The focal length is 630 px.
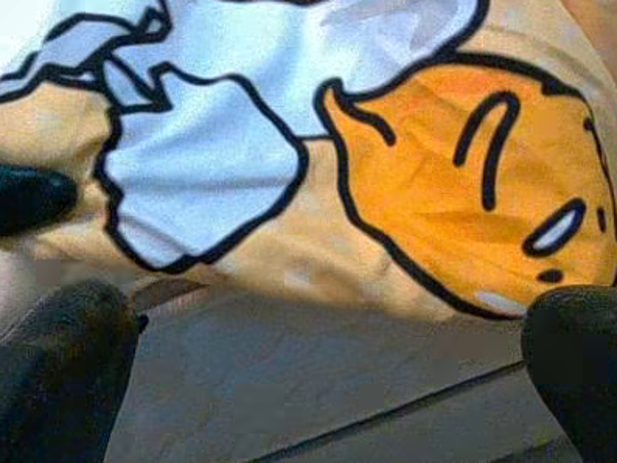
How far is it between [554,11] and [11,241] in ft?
0.805

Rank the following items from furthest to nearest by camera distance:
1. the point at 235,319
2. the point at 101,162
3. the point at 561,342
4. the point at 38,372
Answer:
the point at 235,319 → the point at 101,162 → the point at 561,342 → the point at 38,372

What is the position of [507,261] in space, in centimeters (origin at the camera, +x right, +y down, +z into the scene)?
(8.0, 1.2, 25.6)

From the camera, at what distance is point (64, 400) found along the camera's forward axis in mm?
72

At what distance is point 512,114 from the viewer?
0.259 metres

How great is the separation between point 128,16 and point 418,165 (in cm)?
14.8

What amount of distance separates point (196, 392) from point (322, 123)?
0.746ft

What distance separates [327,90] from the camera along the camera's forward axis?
11.32 inches

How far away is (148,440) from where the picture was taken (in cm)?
45.7

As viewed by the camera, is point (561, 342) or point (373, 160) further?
point (373, 160)

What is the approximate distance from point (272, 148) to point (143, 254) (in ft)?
0.238

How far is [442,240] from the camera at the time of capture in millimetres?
261

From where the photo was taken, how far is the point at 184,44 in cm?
29.4

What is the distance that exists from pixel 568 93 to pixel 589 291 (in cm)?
19.0

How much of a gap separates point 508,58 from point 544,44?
0.052ft

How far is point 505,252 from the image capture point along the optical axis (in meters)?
0.257

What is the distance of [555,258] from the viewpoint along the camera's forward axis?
0.255 meters

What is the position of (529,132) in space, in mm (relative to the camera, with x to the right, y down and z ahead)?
(89, -40, 258)

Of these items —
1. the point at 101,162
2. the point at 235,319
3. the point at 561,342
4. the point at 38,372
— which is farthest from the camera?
the point at 235,319

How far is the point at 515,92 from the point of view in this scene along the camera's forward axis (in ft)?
0.851

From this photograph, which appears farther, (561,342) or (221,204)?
(221,204)

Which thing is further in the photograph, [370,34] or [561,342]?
[370,34]

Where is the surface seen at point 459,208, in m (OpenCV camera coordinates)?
(0.062, -0.009, 0.262)
